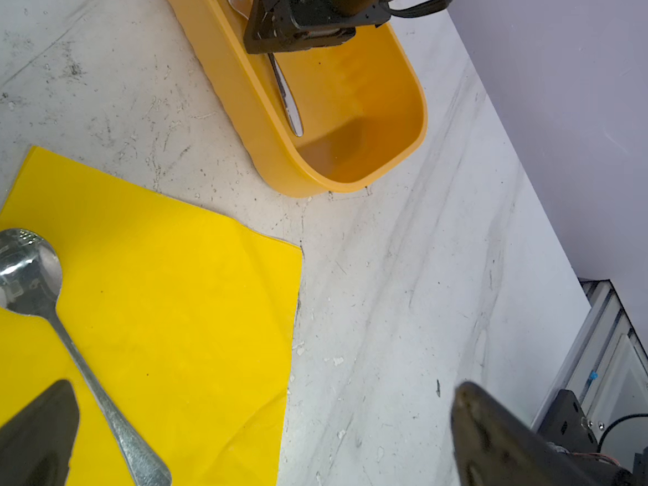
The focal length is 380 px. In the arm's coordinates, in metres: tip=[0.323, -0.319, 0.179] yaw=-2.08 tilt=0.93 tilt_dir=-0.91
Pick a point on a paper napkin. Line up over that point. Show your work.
Paper napkin: pixel (185, 289)
Going straight down, the gripper lands at: (143, 371)
Gap right in the image ≈ 0.023 m
Gap up in the image ≈ 0.046 m
Image right, in the arm's axes = (cos(yaw), sin(yaw)) = (cos(-2.08), sin(-2.08)) = (-0.487, -0.873)
Image up, in the arm's axes = (-sin(yaw), cos(yaw)) = (0.873, -0.487)
Move = gap right × image right + gap up × image up = 0.023 × (-0.487, -0.873) + 0.046 × (0.873, -0.487) = (0.029, -0.042) m
New position = tip + move = (0.323, -0.319) + (0.029, -0.042) = (0.352, -0.361) m
Distance to move = √(0.029² + (-0.042)²) = 0.051 m
Lined up to begin with (within 0.02 m)? 0.051 ≥ 0.02, so no
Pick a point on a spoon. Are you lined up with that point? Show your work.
Spoon: pixel (68, 341)
Going straight down, the gripper lands at: (143, 371)
Gap right in the image ≈ -0.042 m
Gap up in the image ≈ 0.016 m
Image right, in the arm's axes = (cos(yaw), sin(yaw)) = (cos(-2.08), sin(-2.08)) = (-0.487, -0.873)
Image up, in the arm's axes = (-sin(yaw), cos(yaw)) = (0.873, -0.487)
Move = gap right × image right + gap up × image up = -0.042 × (-0.487, -0.873) + 0.016 × (0.873, -0.487) = (0.034, 0.029) m
New position = tip + move = (0.323, -0.319) + (0.034, 0.029) = (0.357, -0.290) m
Distance to move = √(0.034² + 0.029²) = 0.045 m
Lined up (within 0.02 m)? 0.045 ≥ 0.02, so no
